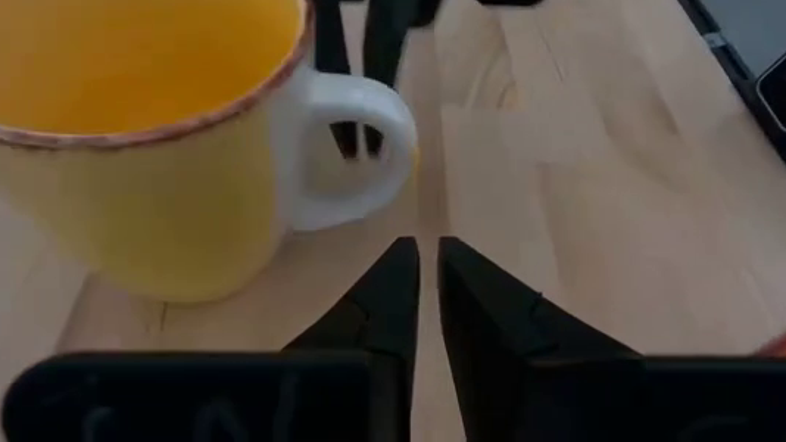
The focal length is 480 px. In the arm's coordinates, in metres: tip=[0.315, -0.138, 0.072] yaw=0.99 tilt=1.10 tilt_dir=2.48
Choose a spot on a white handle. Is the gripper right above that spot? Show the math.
White handle: pixel (346, 97)
Spot straight below the gripper: (385, 384)
Error right in the picture ≈ -0.024 m
Error up in the picture ≈ 0.042 m
Picture right, in the arm's axes = (cos(yaw), sin(yaw)) = (cos(0.99), sin(0.99)) = (0.549, 0.836)
Picture up, in the arm's axes = (-sin(yaw), cos(yaw)) = (-0.836, 0.549)
Move = error right · picture right + error up · picture up = -0.024 · (0.549, 0.836) + 0.042 · (-0.836, 0.549) = (-0.048, 0.003) m
Target = tip + move = (0.315, -0.138) + (-0.048, 0.003) = (0.267, -0.135) m
Length of the move = √((-0.048)² + 0.003²) = 0.048 m
Lined up (within 0.02 m)? 0.048 ≥ 0.02, so no
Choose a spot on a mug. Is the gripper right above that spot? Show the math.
Mug: pixel (49, 58)
Spot straight below the gripper: (385, 384)
Error right in the picture ≈ -0.104 m
Error up in the picture ≈ 0.050 m
Picture right, in the arm's axes = (cos(yaw), sin(yaw)) = (cos(0.99), sin(0.99)) = (0.549, 0.836)
Picture up, in the arm's axes = (-sin(yaw), cos(yaw)) = (-0.836, 0.549)
Move = error right · picture right + error up · picture up = -0.104 · (0.549, 0.836) + 0.050 · (-0.836, 0.549) = (-0.099, -0.059) m
Target = tip + move = (0.315, -0.138) + (-0.099, -0.059) = (0.216, -0.197) m
Length of the move = √((-0.099)² + (-0.059)²) = 0.115 m
Lined up (within 0.02 m)? 0.115 ≥ 0.02, so no
